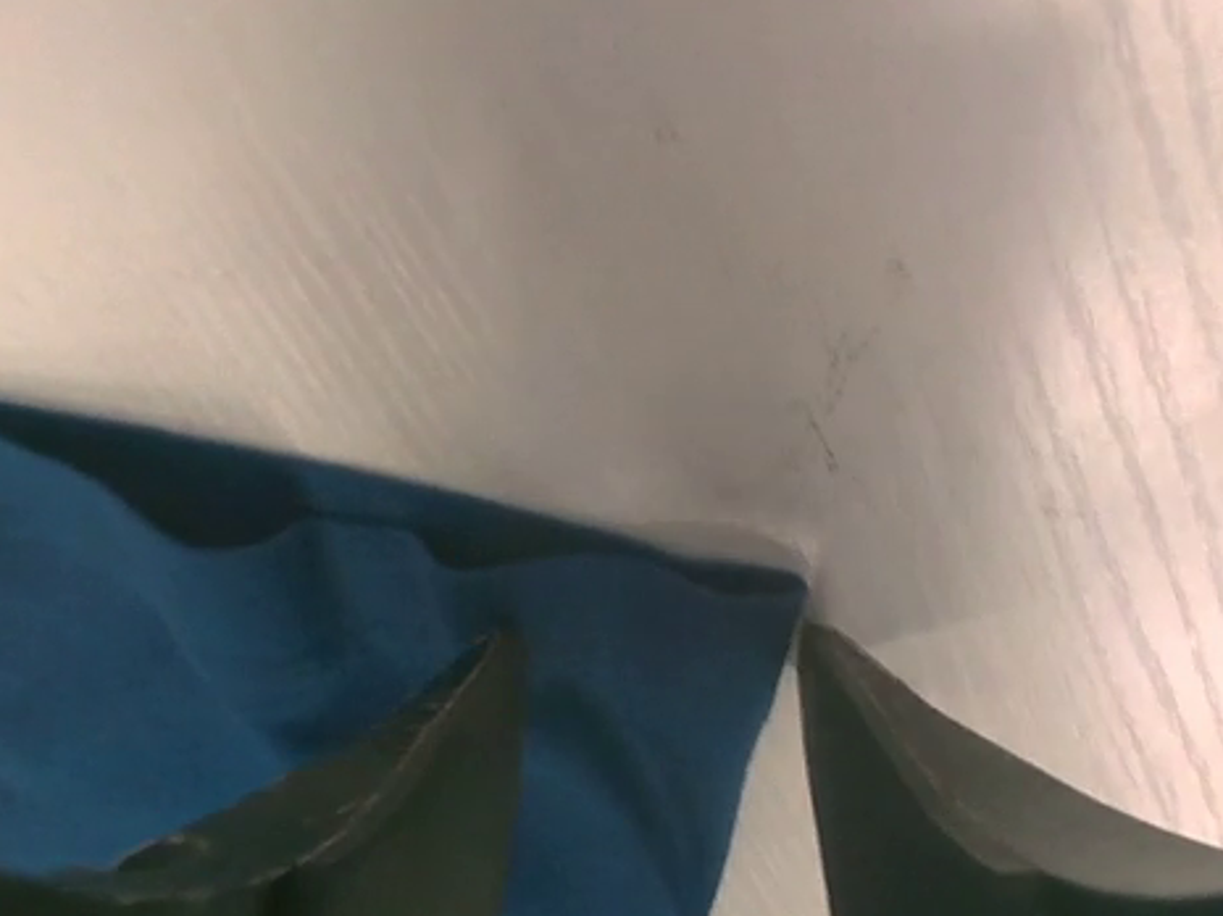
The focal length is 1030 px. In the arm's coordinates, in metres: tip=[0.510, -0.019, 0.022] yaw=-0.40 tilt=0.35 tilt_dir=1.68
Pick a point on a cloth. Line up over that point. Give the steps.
Cloth: at (119, 625)
Where the gripper would land: (664, 637)
Error right in the image ≈ -0.092 m
Error up in the image ≈ -0.008 m
Image right, in the arm's axes = (cos(yaw), sin(yaw)) = (cos(-0.40), sin(-0.40)) = (0.921, -0.389)
Image up, in the arm's axes = (-sin(yaw), cos(yaw)) = (0.389, 0.921)
Move = error right × image right + error up × image up = -0.092 × (0.921, -0.389) + (-0.008) × (0.389, 0.921) = (-0.088, 0.028) m
Goal = tip + move = (0.510, -0.019) + (-0.088, 0.028) = (0.422, 0.009) m
Distance to move = √((-0.088)² + 0.028²) = 0.092 m
Already lined up (within 0.02 m)? 0.092 ≥ 0.02, so no
